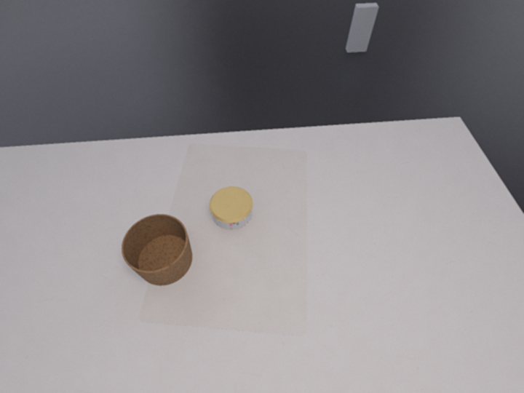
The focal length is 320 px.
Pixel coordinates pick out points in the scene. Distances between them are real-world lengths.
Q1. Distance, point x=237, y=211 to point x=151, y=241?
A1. 17.1 centimeters

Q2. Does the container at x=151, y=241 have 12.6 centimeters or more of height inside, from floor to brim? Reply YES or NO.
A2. NO

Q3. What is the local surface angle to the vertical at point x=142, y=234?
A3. 4°

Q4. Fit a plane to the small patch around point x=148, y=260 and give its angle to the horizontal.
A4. 0°

